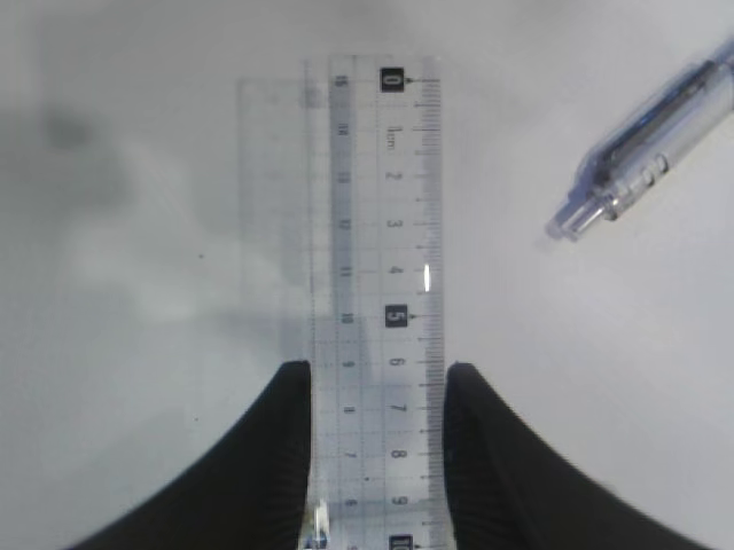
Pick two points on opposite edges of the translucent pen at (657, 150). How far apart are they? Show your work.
Actual size ≈ 1.7 cm
Edge pixels: (632, 121), (673, 168)
Apparent size = √((673 − 632)² + (168 − 121)²) = 62 px
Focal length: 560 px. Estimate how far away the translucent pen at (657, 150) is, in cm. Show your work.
Distance from the camera = focal length × actual size ÷ apparent size = 560 × 1.7 ÷ 62 = 15.4 cm
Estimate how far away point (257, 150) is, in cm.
15.3
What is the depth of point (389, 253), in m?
0.156
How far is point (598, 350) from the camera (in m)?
0.163
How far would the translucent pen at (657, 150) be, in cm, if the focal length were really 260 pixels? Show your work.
Distance from the camera = focal length × actual size ÷ apparent size = 260 × 1.7 ÷ 62 = 7.1 cm
